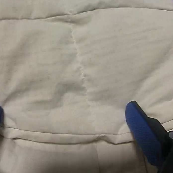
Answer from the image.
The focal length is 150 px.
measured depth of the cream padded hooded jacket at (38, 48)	110 millimeters
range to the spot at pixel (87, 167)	95 millimeters
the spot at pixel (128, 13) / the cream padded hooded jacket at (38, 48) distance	86 millimeters
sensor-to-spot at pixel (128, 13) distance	125 millimeters
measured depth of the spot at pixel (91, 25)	119 millimeters
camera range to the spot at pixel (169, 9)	128 millimeters
